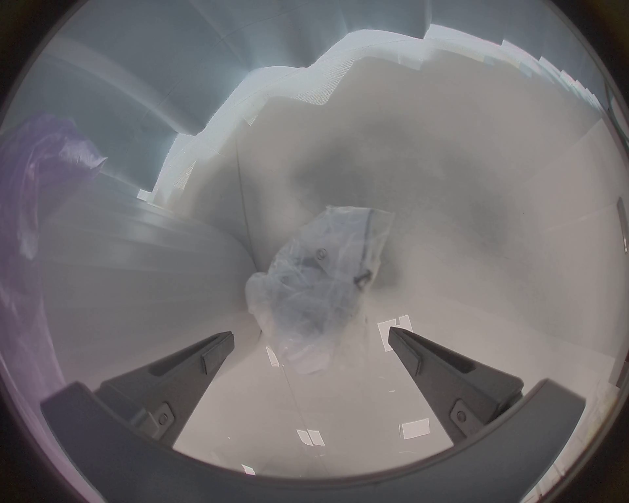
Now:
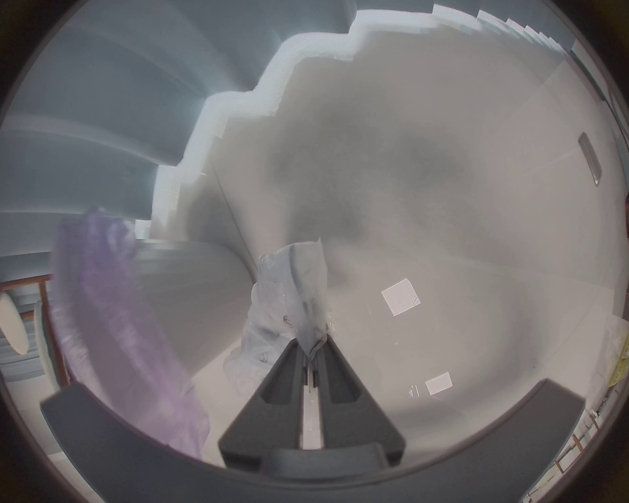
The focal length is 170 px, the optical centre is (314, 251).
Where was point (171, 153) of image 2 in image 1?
[194, 120]
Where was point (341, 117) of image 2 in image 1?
[407, 121]
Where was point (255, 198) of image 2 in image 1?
[278, 193]
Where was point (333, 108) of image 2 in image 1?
[397, 110]
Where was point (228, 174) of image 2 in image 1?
[252, 158]
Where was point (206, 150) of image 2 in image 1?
[234, 128]
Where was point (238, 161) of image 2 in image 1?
[268, 145]
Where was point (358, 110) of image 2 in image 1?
[428, 118]
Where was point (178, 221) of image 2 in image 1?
[181, 202]
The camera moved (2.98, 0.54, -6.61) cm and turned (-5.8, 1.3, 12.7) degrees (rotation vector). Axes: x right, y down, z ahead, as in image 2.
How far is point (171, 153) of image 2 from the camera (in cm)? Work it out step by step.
Same point in image 1: (194, 120)
Lens distortion: too large to triangulate
Estimated depth ≈ 23.6 cm
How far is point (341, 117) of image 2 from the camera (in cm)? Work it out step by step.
Same point in image 1: (407, 121)
Lens distortion: too large to triangulate
Estimated depth ≈ 20.6 cm
